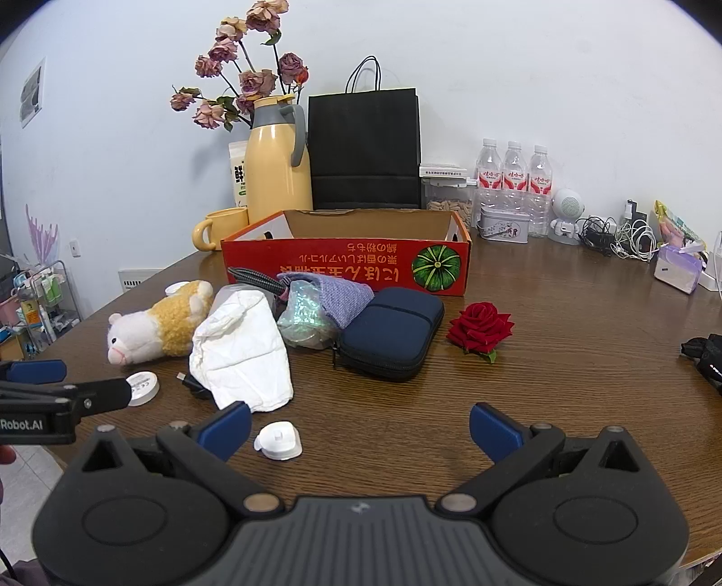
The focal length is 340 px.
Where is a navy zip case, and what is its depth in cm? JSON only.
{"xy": [387, 341], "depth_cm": 26.2}
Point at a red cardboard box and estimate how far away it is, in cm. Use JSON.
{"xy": [414, 249], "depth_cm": 38.2}
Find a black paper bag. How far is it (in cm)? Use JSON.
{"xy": [364, 137], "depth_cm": 65.0}
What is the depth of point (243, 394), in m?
0.235
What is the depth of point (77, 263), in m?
1.221
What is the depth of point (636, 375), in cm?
24.4
